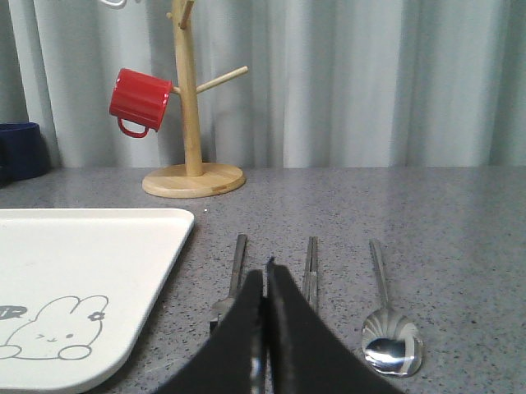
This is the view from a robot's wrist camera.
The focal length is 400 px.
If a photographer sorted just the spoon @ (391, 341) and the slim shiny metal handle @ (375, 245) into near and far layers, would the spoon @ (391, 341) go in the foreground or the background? The foreground.
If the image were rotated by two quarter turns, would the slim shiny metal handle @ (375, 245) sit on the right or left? Left.
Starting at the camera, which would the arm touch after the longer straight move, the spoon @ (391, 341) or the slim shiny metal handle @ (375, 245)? The slim shiny metal handle.
